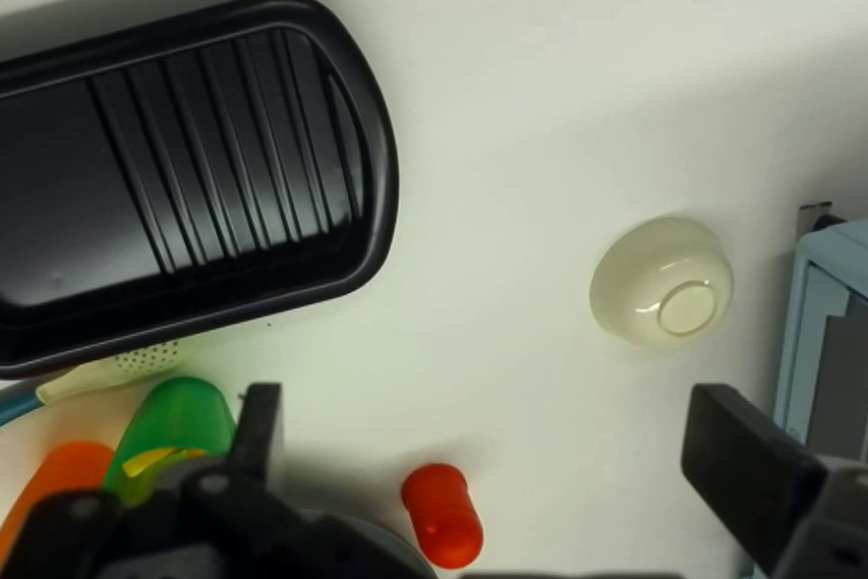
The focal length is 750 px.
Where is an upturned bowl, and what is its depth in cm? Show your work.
Position in the image: (653, 282)
Edge pixels: (632, 229), (685, 339)
Apparent span = sqrt((685 - 632)^2 + (339 - 229)^2) = 122 px
Real span: about 7.0 cm
Distance = focal length * real span / apparent span = 750 * 7.0 / 122 = 43.0 cm
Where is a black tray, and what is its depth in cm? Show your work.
Position in the image: (115, 183)
Edge pixels: (82, 41), (159, 341)
Apparent span = sqrt((159 - 82)^2 + (341 - 41)^2) = 310 px
Real span: about 15.2 cm
Distance = focal length * real span / apparent span = 750 * 15.2 / 310 = 36.8 cm
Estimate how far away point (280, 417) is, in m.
0.148
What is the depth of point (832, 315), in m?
0.399
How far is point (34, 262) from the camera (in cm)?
39.3
